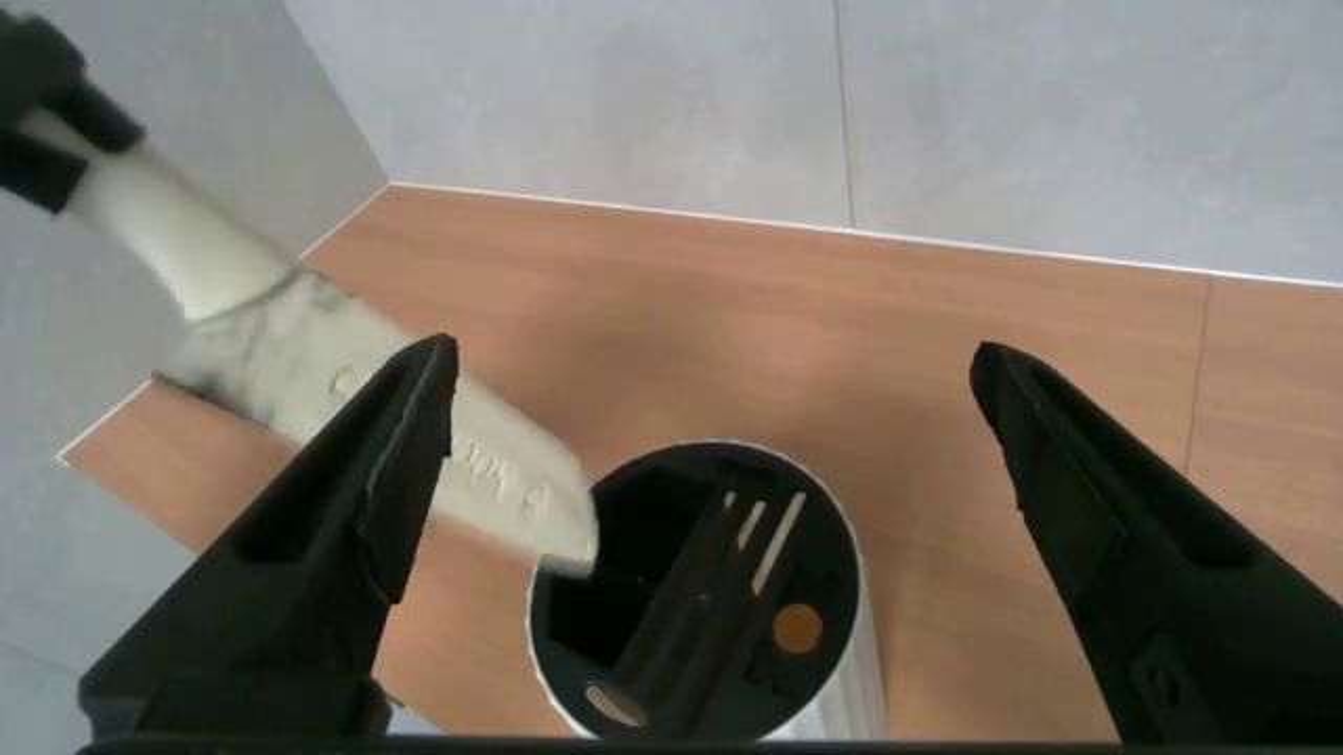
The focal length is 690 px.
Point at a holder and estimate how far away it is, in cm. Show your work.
Location: (695, 609)
Edges: (531, 592), (859, 592)
Size in the image = 859 − 531 = 328 px
Actual size ≈ 14.2 cm
Depth = focal length × actual size ÷ size in the image = 690 × 14.2 ÷ 328 = 29.9 cm
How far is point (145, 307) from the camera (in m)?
0.90
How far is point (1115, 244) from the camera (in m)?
0.62
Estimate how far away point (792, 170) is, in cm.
74.4
